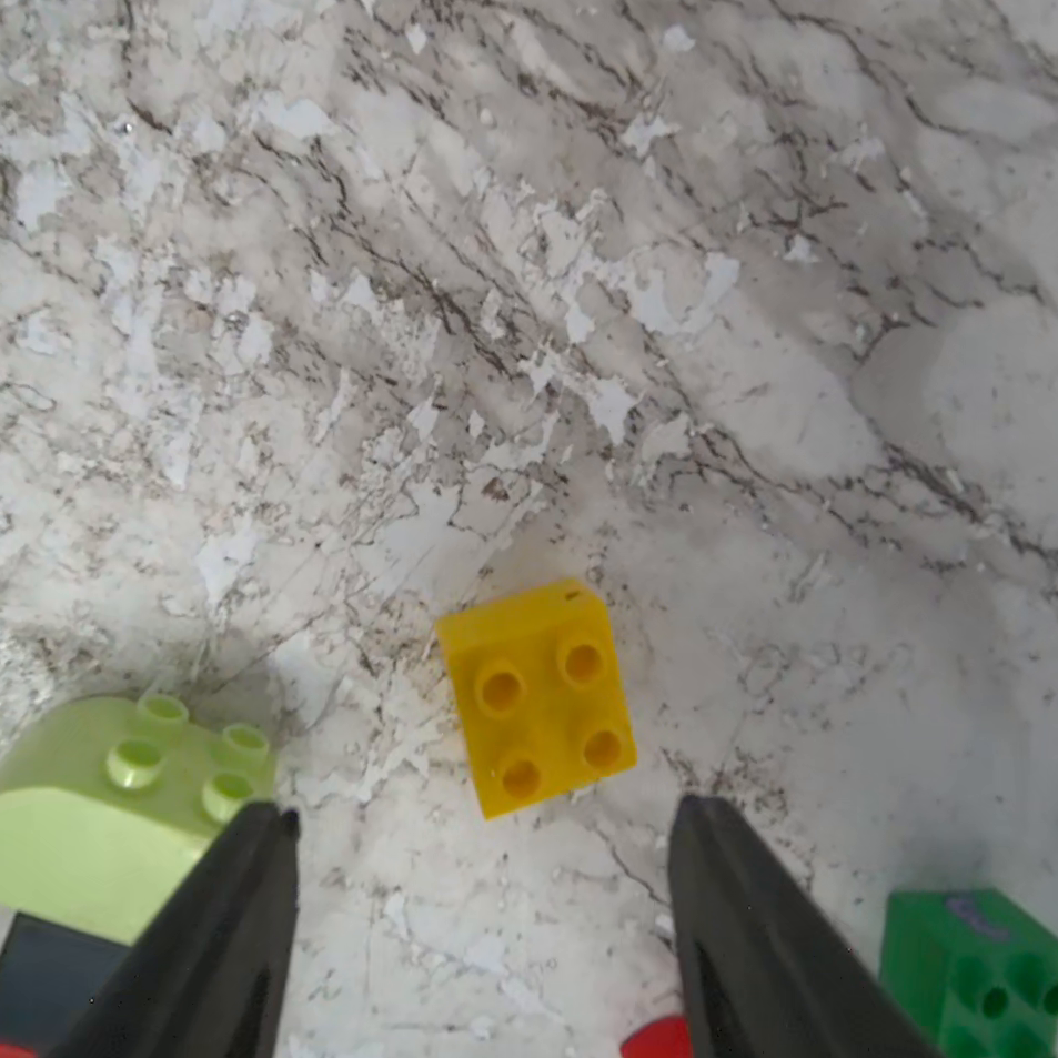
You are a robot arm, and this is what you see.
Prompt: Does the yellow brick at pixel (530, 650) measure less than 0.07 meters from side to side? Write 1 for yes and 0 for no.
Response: 1

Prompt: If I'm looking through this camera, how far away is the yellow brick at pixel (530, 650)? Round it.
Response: 0.14 meters

